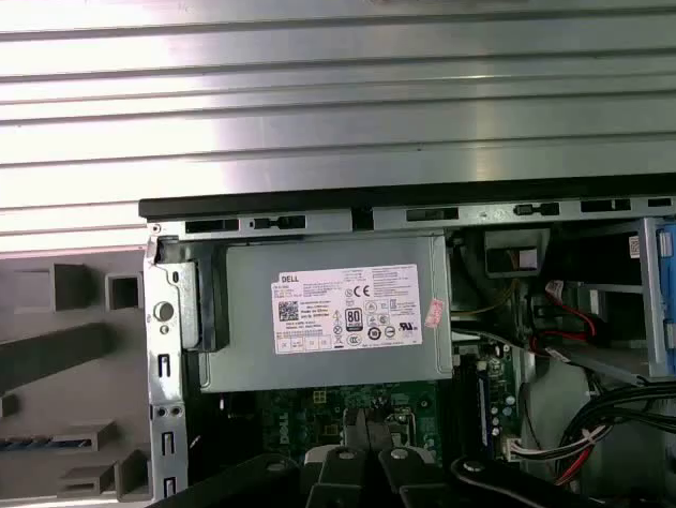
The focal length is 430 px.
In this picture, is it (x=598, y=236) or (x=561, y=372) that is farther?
(x=561, y=372)

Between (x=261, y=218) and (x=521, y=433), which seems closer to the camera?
(x=261, y=218)

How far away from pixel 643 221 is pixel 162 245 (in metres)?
0.250

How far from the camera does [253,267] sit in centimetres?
22.3

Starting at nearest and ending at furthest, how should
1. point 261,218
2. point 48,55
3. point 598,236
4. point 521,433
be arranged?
point 261,218, point 598,236, point 521,433, point 48,55

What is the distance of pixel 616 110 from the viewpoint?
39.4 centimetres

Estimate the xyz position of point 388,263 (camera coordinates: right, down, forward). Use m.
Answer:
(0.026, 0.005, 0.224)

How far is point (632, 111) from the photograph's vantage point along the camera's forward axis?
1.293 feet

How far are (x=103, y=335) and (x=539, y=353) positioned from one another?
1.210 feet

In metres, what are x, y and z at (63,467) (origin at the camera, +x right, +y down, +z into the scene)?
(-0.238, 0.185, 0.361)

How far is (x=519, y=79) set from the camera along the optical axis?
0.393 metres

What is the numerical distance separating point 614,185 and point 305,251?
0.163 metres

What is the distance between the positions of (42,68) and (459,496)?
1.552ft

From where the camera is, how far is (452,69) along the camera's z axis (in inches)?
15.46

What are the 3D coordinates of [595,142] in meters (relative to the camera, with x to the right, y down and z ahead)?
(0.239, -0.104, 0.392)

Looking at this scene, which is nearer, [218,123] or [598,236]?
[598,236]

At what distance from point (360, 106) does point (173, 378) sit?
28.6 cm

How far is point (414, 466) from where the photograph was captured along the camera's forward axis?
100 millimetres

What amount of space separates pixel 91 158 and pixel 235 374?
0.278 meters

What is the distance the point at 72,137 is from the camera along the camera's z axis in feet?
1.256

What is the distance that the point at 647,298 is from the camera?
0.223m

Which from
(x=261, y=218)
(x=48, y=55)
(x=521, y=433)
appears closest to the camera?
(x=261, y=218)

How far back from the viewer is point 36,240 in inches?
14.89
